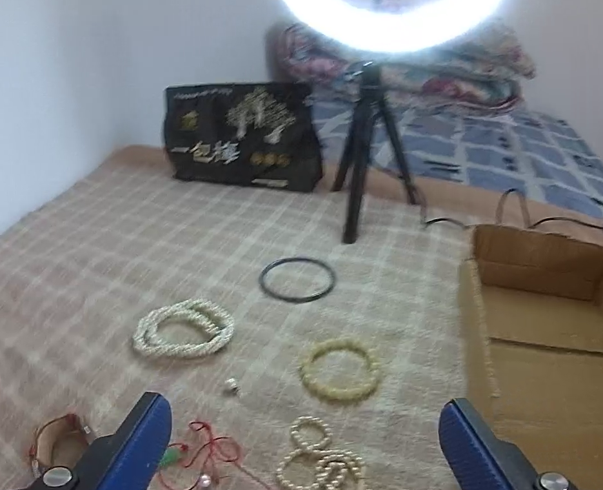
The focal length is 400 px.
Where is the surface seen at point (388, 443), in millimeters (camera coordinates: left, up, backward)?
(-55, -123, -222)

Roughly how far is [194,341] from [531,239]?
31.2cm

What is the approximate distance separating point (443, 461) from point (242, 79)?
1070 millimetres

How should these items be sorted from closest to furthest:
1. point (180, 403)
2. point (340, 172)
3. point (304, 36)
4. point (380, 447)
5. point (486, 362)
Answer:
point (486, 362)
point (380, 447)
point (180, 403)
point (340, 172)
point (304, 36)

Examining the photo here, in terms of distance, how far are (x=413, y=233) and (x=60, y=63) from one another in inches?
23.75

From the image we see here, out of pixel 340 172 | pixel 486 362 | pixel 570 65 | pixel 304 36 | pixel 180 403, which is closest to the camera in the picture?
pixel 486 362

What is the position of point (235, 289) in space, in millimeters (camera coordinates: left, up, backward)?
(61, -41, -362)

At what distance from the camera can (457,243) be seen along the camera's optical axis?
0.425 m

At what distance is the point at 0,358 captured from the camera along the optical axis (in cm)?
28.0

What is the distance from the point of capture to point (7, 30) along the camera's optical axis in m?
0.403

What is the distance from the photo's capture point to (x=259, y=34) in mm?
1074

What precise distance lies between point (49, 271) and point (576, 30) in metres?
1.752

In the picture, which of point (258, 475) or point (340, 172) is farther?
point (340, 172)

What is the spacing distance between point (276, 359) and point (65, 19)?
63.2 centimetres

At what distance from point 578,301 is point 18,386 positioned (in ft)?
1.714

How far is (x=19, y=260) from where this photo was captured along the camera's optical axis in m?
0.412

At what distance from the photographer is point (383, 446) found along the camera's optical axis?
22.2cm

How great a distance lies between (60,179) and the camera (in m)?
0.584

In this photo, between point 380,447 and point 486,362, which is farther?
point 380,447

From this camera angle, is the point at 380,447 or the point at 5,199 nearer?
the point at 380,447

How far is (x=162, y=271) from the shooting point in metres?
0.387

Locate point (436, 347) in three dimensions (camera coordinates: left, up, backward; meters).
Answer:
(-0.107, -0.079, -0.292)

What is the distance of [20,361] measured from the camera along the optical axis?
0.911 feet
